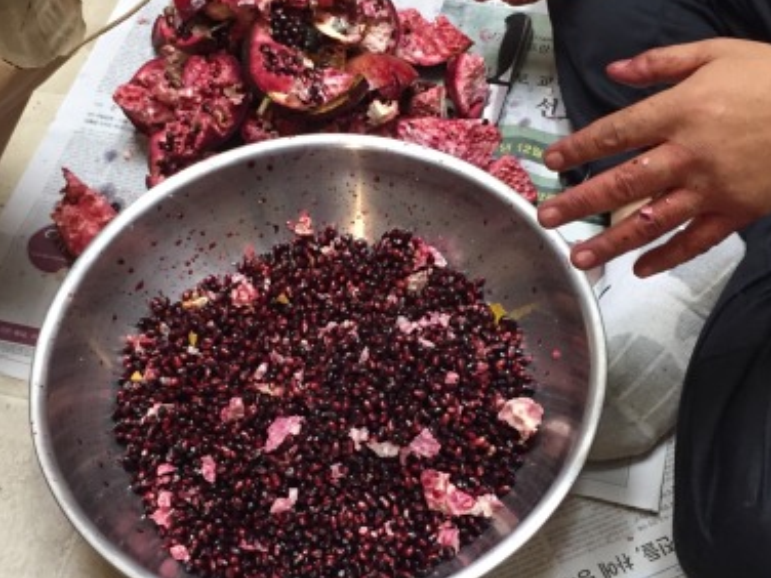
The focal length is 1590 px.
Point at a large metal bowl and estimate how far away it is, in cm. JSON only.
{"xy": [261, 218], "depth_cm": 117.3}
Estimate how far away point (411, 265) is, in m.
1.138
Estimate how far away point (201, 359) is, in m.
1.096
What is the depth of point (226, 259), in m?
1.176
